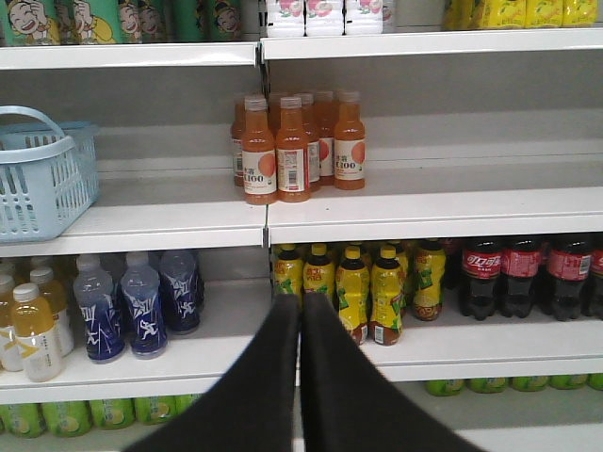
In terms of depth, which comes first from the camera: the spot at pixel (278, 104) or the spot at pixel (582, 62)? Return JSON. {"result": "spot at pixel (278, 104)"}
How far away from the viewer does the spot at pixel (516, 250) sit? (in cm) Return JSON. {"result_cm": 97.9}
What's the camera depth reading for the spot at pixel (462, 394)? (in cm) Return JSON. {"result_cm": 116.6}
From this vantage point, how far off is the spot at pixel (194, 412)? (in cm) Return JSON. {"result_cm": 6.7}
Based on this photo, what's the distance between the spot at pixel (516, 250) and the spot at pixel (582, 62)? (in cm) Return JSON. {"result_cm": 46.5}
